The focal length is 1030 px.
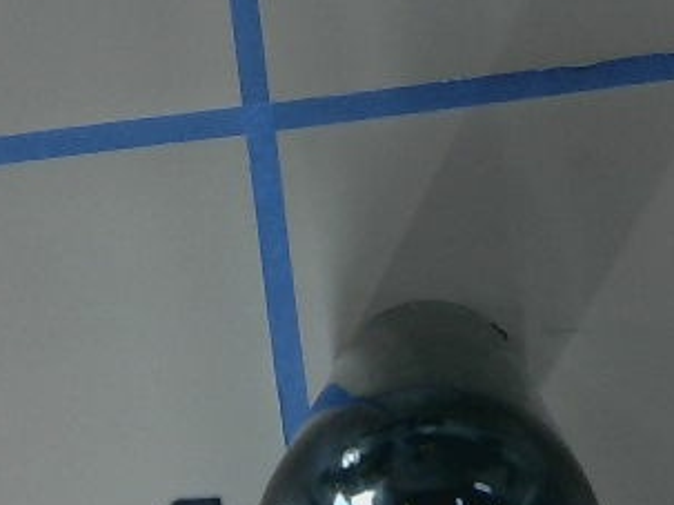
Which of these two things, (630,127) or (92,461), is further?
(92,461)

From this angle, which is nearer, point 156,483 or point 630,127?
point 630,127

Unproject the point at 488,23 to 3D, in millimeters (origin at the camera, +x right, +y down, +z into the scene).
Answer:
(52, -78, 345)

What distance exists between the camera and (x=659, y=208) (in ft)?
1.133

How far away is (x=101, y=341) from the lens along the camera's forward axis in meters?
0.369

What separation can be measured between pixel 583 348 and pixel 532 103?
0.086 meters

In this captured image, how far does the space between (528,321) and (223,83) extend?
13.3cm

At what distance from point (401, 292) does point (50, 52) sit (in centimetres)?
14.8

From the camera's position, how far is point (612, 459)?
0.356 meters

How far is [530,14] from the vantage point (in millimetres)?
343

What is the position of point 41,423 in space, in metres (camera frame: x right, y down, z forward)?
(-0.102, 0.059, 0.374)

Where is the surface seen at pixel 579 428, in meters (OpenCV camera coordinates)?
(0.083, 0.060, 0.356)

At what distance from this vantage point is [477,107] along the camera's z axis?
0.348 m

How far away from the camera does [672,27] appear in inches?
13.34

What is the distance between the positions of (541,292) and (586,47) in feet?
0.280

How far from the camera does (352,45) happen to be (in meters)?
0.350

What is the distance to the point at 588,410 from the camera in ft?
1.164

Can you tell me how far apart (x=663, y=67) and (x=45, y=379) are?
0.240 metres

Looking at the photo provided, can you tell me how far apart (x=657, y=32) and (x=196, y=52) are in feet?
0.520

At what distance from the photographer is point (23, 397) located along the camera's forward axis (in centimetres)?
37.3
